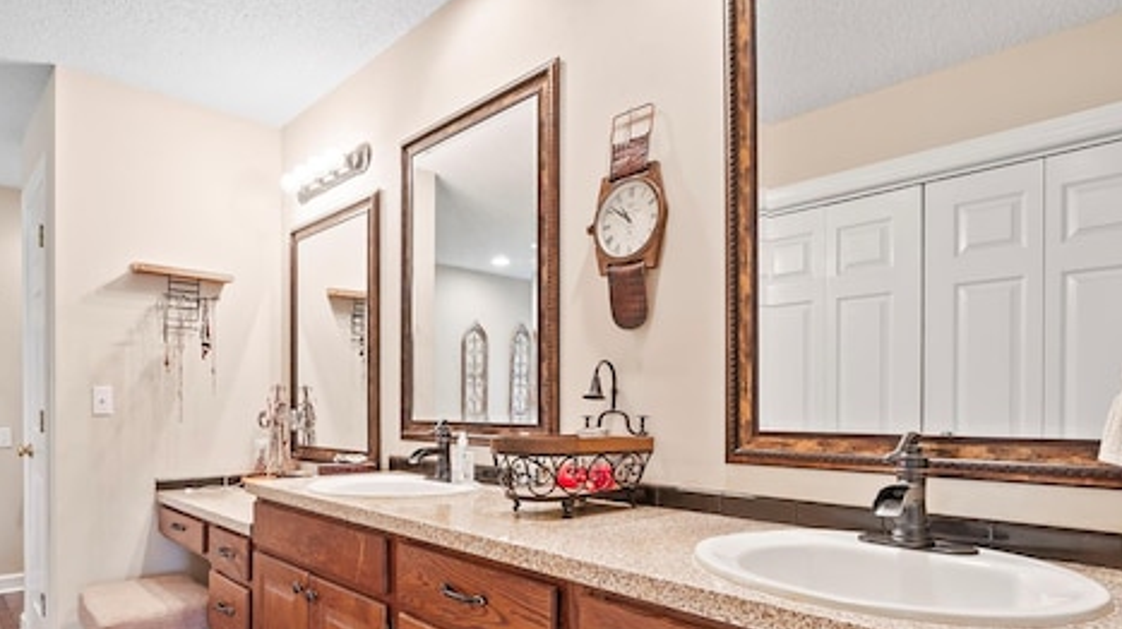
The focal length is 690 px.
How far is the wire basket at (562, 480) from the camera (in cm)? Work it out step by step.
Edges: (491, 450), (654, 450)
Physical size ≈ 36.0 cm
Apparent size = 654 - 491 = 163 px
Distance from the camera = focal length × physical size / apparent size = 690 × 36.0 / 163 = 152.4 cm
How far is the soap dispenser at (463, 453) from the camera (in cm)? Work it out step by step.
Edges: (460, 430), (463, 483)
Physical size ≈ 16.3 cm
Apparent size = √((463 - 460)² + (483 - 430)²) = 53 px
Distance from the camera = focal length × physical size / apparent size = 690 × 16.3 / 53 = 212.2 cm
